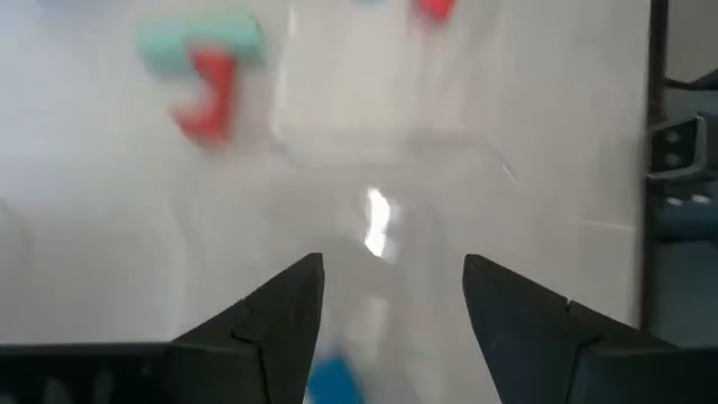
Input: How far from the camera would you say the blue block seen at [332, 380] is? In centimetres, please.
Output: 24.6 cm
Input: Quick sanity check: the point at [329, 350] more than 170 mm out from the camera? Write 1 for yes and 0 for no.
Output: 1
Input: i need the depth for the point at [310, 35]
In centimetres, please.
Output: 30.3 cm
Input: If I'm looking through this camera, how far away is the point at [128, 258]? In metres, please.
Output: 0.271 m
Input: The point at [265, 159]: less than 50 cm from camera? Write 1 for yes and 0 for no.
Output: 1
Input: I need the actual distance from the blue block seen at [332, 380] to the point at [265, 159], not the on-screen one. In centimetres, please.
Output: 17.1 cm
